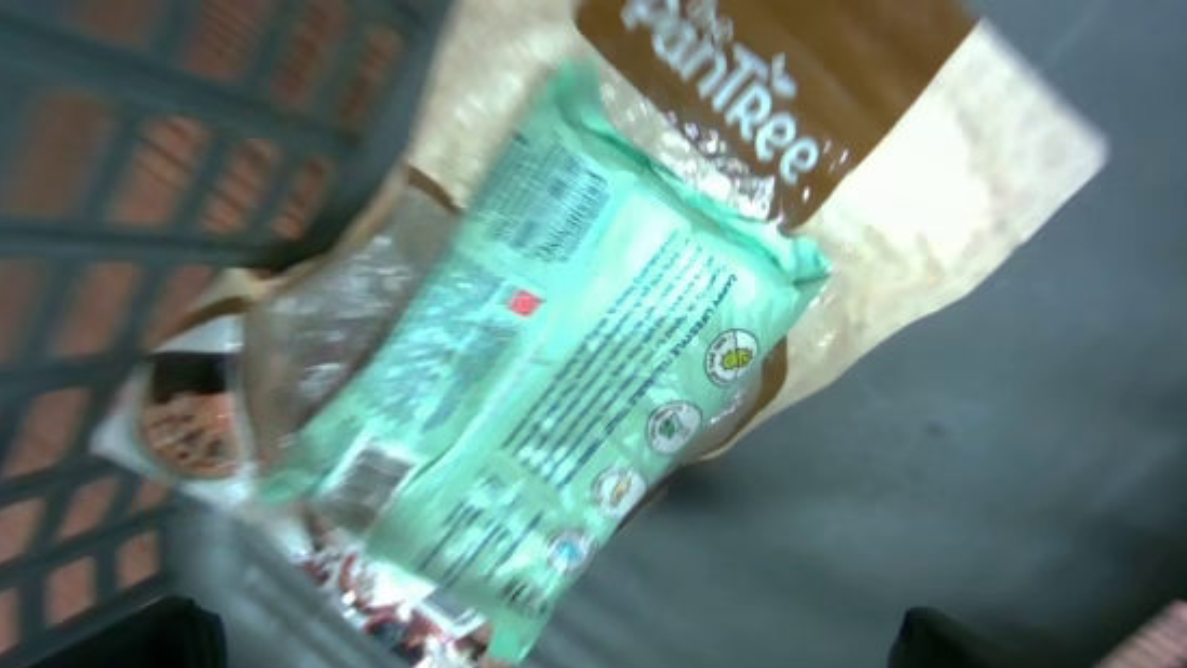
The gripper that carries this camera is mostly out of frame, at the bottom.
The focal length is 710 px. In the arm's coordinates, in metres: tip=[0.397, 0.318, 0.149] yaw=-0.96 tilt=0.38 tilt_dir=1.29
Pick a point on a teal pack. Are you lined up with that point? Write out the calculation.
Teal pack: pixel (612, 295)
Where the gripper would land: (615, 500)
Gap right in the image: about -0.001 m
Gap up in the image: about 0.045 m
Image right, in the arm's axes = (cos(yaw), sin(yaw)) = (cos(-0.96), sin(-0.96)) = (0.574, -0.819)
Image up, in the arm's axes = (-sin(yaw), cos(yaw)) = (0.819, 0.574)
Move = gap right * image right + gap up * image up = -0.001 * (0.574, -0.819) + 0.045 * (0.819, 0.574) = (0.036, 0.027) m
Target = tip + move = (0.397, 0.318) + (0.036, 0.027) = (0.433, 0.345) m
Length of the move = sqrt(0.036^2 + 0.027^2) = 0.045 m
Lined up (within 0.02 m)? 0.045 >= 0.02, so no
